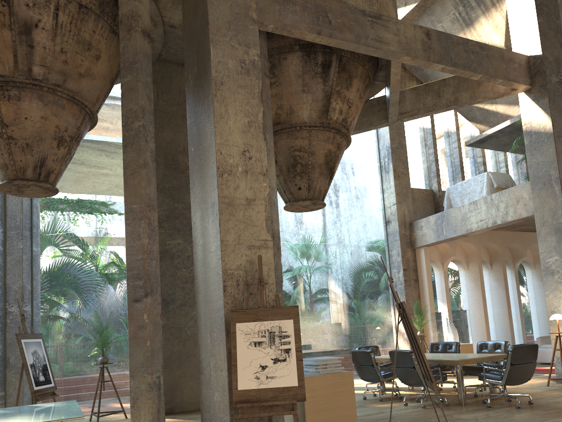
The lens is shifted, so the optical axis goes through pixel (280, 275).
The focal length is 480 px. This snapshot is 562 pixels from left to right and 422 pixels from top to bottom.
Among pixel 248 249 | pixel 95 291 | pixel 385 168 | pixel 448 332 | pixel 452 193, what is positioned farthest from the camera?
pixel 448 332

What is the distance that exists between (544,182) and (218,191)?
22.9ft

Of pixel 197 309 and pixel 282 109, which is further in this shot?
pixel 282 109

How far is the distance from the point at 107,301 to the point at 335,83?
36.0 metres

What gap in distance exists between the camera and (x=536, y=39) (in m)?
9.32

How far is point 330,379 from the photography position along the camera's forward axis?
19.8 feet

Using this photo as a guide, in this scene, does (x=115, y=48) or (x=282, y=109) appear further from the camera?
(x=282, y=109)

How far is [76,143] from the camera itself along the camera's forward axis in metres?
7.46

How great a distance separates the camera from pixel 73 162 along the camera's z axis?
44301 mm

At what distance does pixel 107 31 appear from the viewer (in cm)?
715

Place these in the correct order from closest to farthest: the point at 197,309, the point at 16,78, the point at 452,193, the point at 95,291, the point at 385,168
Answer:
the point at 197,309, the point at 16,78, the point at 452,193, the point at 385,168, the point at 95,291

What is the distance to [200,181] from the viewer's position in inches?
232

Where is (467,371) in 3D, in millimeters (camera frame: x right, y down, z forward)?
(3204, 1625, 8269)

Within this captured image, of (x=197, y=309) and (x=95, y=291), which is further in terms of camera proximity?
(x=95, y=291)

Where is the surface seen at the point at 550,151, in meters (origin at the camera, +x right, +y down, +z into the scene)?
(5.07, -2.34, 9.09)

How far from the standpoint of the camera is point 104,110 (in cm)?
4323

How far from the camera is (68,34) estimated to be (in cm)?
668

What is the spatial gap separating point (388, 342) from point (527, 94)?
43.3m

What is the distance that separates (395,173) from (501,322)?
5.39 metres

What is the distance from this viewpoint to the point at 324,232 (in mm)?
51110

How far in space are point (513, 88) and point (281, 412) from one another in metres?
8.41

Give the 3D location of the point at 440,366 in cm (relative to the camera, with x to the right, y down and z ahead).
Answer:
(297, 168, 895)

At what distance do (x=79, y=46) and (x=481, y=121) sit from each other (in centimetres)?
1075
